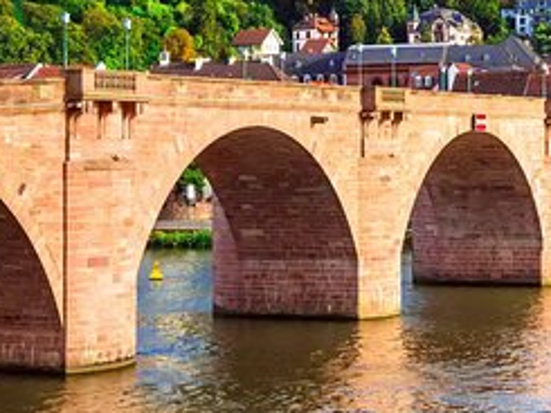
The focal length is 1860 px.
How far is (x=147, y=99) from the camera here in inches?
1692

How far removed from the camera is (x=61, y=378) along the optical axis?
41082 millimetres

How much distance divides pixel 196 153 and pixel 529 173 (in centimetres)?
2195

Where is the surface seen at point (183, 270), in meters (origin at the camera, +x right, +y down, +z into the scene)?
(-3.76, 2.61, 76.80)

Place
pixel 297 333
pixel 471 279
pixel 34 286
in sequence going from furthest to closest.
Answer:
pixel 471 279, pixel 297 333, pixel 34 286

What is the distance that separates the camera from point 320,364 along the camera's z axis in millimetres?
45787

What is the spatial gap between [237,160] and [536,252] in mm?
18797

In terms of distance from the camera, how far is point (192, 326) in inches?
2109

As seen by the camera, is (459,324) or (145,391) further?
(459,324)

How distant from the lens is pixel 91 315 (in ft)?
137

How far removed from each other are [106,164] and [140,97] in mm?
1905

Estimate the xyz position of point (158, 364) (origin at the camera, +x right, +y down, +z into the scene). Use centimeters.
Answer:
(-279, 379, 4515)

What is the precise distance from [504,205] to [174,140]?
81.0 ft

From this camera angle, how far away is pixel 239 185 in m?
52.4

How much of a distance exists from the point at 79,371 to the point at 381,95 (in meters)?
15.5

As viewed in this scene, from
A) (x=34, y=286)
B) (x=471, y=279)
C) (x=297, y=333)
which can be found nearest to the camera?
(x=34, y=286)

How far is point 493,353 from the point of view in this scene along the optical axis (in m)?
48.6

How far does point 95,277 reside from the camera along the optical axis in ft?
136

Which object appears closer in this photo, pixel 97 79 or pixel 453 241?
pixel 97 79

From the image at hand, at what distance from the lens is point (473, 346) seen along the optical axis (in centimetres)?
4987

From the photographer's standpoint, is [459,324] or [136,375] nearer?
[136,375]

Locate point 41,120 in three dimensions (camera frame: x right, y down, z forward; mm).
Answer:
(-4989, -1856, 40018)

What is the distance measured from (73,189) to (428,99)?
18249 millimetres
